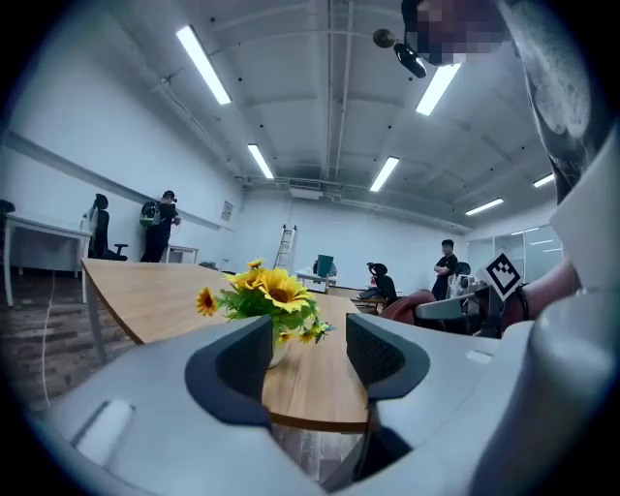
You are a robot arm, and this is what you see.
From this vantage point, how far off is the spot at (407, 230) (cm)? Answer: about 430.3 centimetres
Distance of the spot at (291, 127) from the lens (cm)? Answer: about 258.0 centimetres
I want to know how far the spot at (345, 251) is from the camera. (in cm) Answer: about 436.4 centimetres
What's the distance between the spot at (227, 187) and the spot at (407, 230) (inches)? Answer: about 230.5 inches
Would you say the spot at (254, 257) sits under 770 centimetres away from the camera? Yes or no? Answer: yes
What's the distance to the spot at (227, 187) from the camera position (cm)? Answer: about 387.3 centimetres
